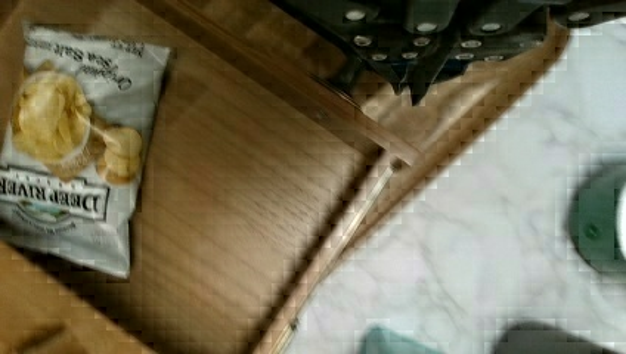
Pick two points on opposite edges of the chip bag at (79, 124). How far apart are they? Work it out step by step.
Actual span ≈ 17.1 cm
Edge pixels: (55, 252), (96, 38)
Span in pixels = √((96 - 55)² + (252 - 38)²) = 218 px
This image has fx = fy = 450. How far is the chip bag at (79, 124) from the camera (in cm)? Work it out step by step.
Distance = focal length · actual span / span in pixels = 450 · 17.1 / 218 = 35.3 cm
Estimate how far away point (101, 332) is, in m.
0.292
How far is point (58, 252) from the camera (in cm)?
35.9
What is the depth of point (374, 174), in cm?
31.6
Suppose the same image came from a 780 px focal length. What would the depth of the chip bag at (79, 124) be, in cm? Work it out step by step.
Distance = focal length · actual span / span in pixels = 780 · 17.1 / 218 = 61.2 cm
